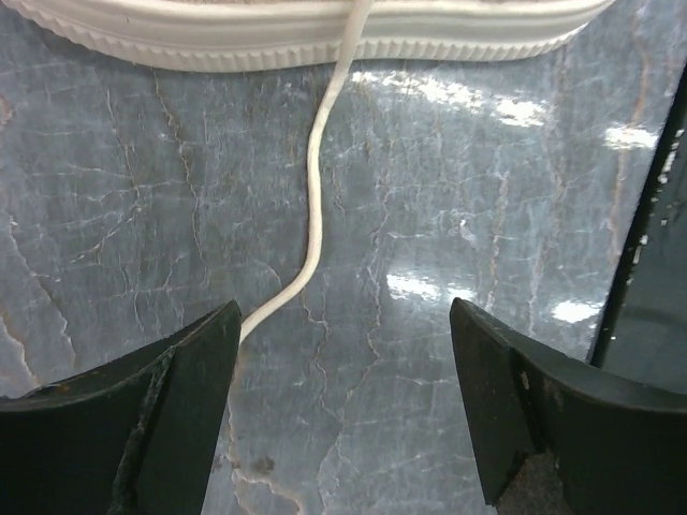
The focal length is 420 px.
- For this image, determine the depth of point (339, 422).
A: 21cm B: 15cm C: 11cm D: 30cm
- A
- So how far away from us is point (599, 421) in this picture?
A: 3cm B: 6cm C: 13cm D: 25cm
- B
- Point (454, 474) is how far from the camera?
A: 40cm B: 23cm
- B
- Camera-to-point (526, 285) range?
A: 21cm B: 7cm C: 12cm D: 4cm
- A
- Need the farther of point (618, 319) and point (157, 85) from the camera.
A: point (157, 85) B: point (618, 319)
- B
- Point (339, 422) and point (454, 474): distance?
A: 7cm B: 5cm
- A
- Let me know the depth of point (115, 391).
A: 24cm B: 13cm C: 7cm
- C
